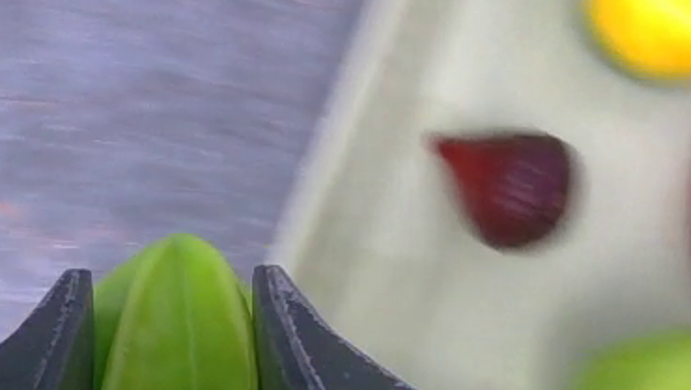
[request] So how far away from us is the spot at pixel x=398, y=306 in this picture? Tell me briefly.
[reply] About 0.357 m from the camera.
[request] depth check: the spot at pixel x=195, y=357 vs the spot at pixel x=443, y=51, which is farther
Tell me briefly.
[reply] The spot at pixel x=443, y=51.
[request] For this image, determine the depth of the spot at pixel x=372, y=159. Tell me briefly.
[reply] 0.368 m.
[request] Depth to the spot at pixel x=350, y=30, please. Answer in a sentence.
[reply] The depth is 0.381 m.
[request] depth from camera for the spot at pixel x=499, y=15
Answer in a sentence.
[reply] It's about 0.393 m away.
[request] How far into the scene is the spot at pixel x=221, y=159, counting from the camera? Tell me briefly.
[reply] Approximately 0.358 m.
